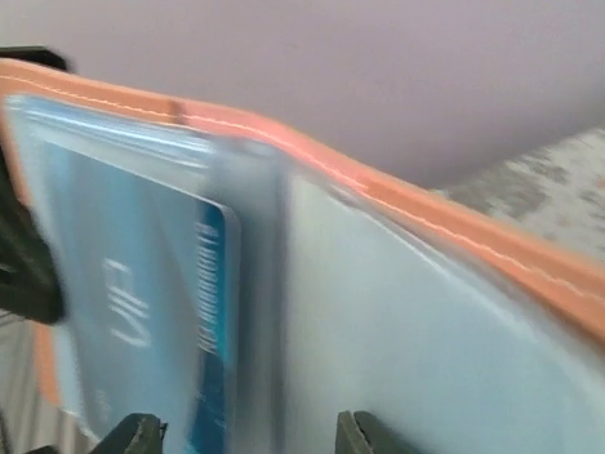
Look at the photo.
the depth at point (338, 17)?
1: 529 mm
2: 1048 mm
1
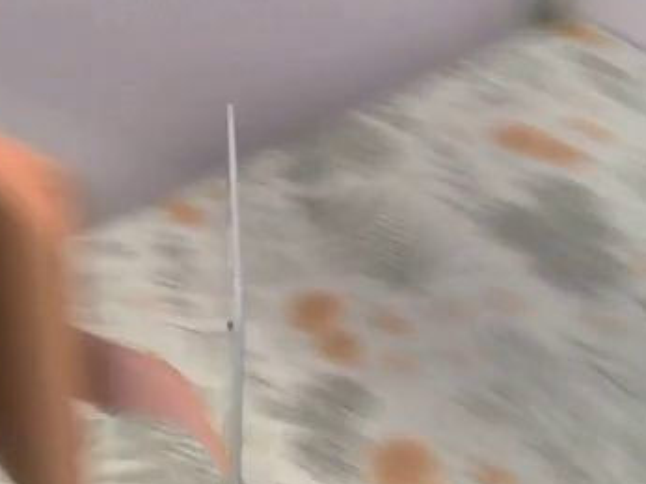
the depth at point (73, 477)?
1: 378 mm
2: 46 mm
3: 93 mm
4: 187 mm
4
